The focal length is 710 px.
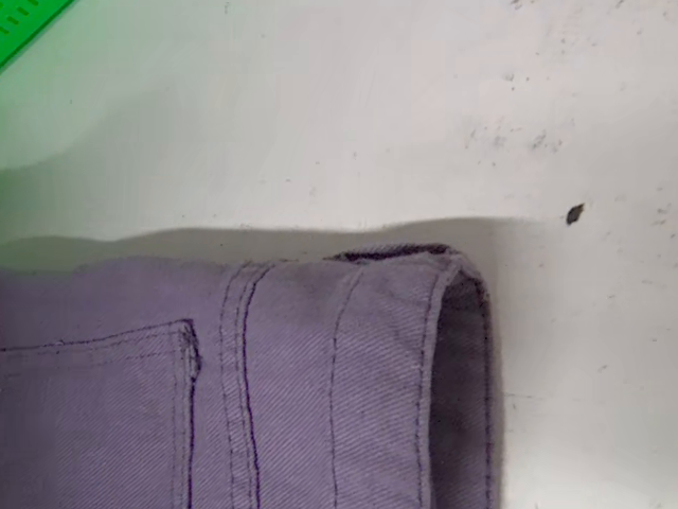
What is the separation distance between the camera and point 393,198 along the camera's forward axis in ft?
0.89

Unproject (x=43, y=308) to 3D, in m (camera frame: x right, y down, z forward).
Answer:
(-0.117, 0.022, 0.291)

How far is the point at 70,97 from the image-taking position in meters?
0.39

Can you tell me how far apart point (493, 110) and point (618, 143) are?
0.05 metres

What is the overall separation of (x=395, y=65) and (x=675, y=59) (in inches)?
4.04

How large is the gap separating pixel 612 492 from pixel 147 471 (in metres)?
0.16

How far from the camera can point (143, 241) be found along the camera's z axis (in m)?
0.33

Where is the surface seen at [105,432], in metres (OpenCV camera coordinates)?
(-0.087, 0.064, 0.266)

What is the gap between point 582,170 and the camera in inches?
9.45

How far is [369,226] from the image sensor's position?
0.27 metres

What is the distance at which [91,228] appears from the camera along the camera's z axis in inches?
13.62

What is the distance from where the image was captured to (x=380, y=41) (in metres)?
0.30

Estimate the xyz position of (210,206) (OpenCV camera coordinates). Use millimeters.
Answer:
(-54, -17, 315)

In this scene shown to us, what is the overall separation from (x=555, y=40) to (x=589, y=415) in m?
0.13

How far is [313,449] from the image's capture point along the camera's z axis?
0.22 metres

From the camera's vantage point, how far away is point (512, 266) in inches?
9.45

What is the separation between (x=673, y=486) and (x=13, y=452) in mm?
243

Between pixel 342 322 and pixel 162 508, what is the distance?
96 mm
